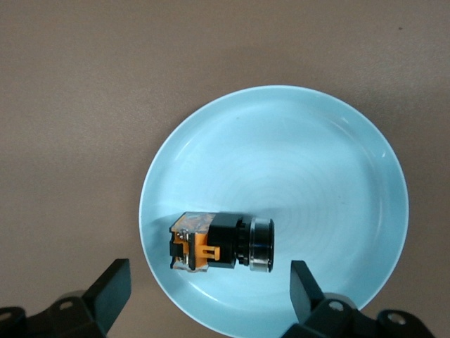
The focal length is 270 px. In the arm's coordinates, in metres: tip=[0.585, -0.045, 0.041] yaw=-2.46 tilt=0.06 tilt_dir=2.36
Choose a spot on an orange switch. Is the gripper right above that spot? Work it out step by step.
Orange switch: pixel (211, 243)
Spot straight below the gripper: (211, 267)
Offset right in the picture ≈ 0.001 m
Offset up in the picture ≈ 0.016 m
Picture right, in the arm's axes = (cos(yaw), sin(yaw)) = (cos(-2.46), sin(-2.46)) = (-0.777, -0.630)
Picture up, in the arm's axes = (-sin(yaw), cos(yaw)) = (0.630, -0.777)
Move = offset right × picture right + offset up × picture up = 0.001 × (-0.777, -0.630) + 0.016 × (0.630, -0.777) = (0.009, -0.013) m
Goal = tip + move = (0.585, -0.045) + (0.009, -0.013) = (0.594, -0.058) m
Length of the move = √(0.009² + (-0.013)²) = 0.016 m
Lined up (within 0.02 m)? 0.016 < 0.02, so yes
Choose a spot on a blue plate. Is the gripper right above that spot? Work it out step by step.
Blue plate: pixel (316, 162)
Spot straight below the gripper: (211, 267)
Offset right in the picture ≈ 0.077 m
Offset up in the picture ≈ 0.063 m
Picture right, in the arm's axes = (cos(yaw), sin(yaw)) = (cos(-2.46), sin(-2.46)) = (-0.777, -0.630)
Picture up, in the arm's axes = (-sin(yaw), cos(yaw)) = (0.630, -0.777)
Move = offset right × picture right + offset up × picture up = 0.077 × (-0.777, -0.630) + 0.063 × (0.630, -0.777) = (-0.020, -0.097) m
Goal = tip + move = (0.585, -0.045) + (-0.020, -0.097) = (0.565, -0.142) m
Length of the move = √((-0.020)² + (-0.097)²) = 0.099 m
Lined up (within 0.02 m)? 0.099 ≥ 0.02, so no
